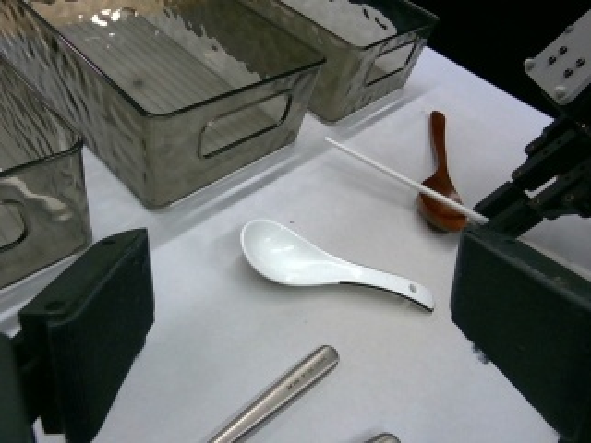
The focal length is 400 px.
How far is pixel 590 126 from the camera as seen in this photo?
261mm

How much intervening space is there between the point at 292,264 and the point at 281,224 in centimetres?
4.2

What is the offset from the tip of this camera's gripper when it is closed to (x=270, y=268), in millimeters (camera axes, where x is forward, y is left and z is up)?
(127, 18, -21)

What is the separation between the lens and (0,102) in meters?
0.24

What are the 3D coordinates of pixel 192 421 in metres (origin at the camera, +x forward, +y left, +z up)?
(0.187, 0.049, -0.095)

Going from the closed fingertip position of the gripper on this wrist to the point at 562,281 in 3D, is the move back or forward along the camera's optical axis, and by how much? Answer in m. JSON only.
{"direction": "back", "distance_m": 0.041}

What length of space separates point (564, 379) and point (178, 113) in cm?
19.7

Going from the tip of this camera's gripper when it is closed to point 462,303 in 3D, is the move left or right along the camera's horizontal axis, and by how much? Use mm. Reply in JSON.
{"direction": "right", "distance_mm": 35}

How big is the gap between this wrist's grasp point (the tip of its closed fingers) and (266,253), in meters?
0.14

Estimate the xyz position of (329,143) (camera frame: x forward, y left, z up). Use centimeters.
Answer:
(35.7, -2.9, 6.9)

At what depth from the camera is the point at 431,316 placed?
0.873ft

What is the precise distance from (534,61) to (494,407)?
0.22 m

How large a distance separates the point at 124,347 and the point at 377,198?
0.27 meters

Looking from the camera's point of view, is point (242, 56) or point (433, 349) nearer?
point (433, 349)

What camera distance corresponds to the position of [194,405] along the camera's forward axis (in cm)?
19.2

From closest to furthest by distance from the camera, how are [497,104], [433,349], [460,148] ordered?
[433,349]
[460,148]
[497,104]

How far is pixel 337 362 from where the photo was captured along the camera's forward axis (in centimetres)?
22.6

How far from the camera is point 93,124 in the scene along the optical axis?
0.26m

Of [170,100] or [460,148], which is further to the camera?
[460,148]

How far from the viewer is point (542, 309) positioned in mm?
73

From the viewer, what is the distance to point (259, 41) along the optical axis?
328 millimetres

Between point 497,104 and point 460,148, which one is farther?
point 497,104

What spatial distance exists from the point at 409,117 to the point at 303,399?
315 millimetres

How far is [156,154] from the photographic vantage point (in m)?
0.22

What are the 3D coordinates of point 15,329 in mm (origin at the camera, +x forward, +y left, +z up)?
(188, 138, -53)

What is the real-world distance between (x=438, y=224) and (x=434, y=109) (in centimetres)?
19.6

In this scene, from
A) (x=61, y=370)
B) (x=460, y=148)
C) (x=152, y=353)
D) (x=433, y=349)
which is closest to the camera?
(x=61, y=370)
